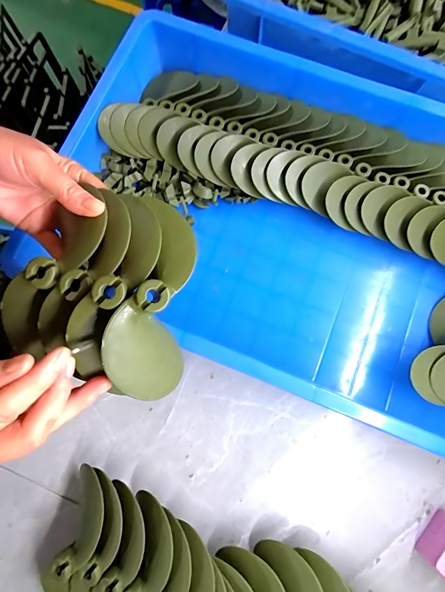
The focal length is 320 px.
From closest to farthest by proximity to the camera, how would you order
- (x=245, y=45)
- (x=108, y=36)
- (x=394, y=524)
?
(x=394, y=524)
(x=245, y=45)
(x=108, y=36)

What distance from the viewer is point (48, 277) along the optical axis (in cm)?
23.3

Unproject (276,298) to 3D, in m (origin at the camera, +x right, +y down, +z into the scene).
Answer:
(0.068, 0.002, 0.403)

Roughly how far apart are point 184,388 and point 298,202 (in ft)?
0.868

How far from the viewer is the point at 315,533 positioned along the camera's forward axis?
35.8 centimetres

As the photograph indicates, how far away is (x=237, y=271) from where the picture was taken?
41.0cm

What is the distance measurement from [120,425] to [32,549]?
0.502 feet

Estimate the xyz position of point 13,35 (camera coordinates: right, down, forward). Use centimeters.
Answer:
(-69.9, -87.0, 107.4)

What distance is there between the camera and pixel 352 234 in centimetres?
40.8

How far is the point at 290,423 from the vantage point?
37.5 centimetres

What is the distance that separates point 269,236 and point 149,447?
11.60 inches

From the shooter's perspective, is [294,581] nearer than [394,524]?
Yes

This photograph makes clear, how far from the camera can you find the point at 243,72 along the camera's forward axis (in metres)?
0.424

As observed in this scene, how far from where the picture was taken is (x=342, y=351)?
0.389 meters

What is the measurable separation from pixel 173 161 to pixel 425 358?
1.209ft

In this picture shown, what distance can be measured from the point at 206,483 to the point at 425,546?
9.33 inches

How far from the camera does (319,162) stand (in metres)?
0.382

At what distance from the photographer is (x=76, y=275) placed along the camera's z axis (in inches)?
8.99

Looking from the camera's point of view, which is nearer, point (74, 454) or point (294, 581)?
point (294, 581)

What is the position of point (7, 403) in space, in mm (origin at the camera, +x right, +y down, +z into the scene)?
(-124, 62, 184)

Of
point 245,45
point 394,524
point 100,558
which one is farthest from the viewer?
point 245,45

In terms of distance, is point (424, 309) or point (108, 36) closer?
point (424, 309)

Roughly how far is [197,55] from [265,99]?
0.109 meters
